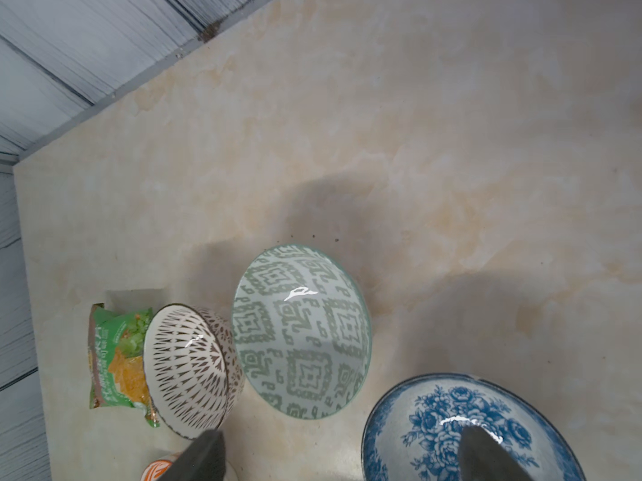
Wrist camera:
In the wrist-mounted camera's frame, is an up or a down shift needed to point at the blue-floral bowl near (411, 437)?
Needs to go down.
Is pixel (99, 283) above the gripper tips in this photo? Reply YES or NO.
YES.
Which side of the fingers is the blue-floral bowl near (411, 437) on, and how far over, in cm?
Maybe 5.0 cm right.
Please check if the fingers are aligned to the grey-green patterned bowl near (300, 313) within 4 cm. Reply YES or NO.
NO
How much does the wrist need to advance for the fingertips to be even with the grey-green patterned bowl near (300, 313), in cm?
Estimated 15.1 cm.
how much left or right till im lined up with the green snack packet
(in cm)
It comes to 26.1 cm left.
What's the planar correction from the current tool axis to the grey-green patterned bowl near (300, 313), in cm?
Go 3.3 cm left and 7.3 cm down.
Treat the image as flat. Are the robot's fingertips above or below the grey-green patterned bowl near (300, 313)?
In the image, the robot's fingertips are below the grey-green patterned bowl near (300, 313).
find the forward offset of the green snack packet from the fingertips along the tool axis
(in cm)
Approximately 21.5 cm.
